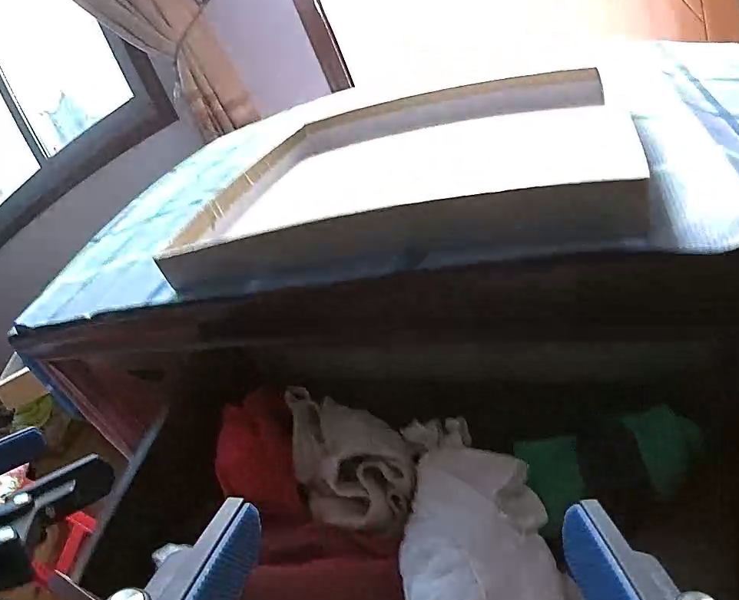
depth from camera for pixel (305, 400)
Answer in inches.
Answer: ~13.1 in.
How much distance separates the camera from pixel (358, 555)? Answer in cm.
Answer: ~21.6 cm.
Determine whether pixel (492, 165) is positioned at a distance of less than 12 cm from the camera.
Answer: No.
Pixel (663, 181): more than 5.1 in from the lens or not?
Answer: Yes.
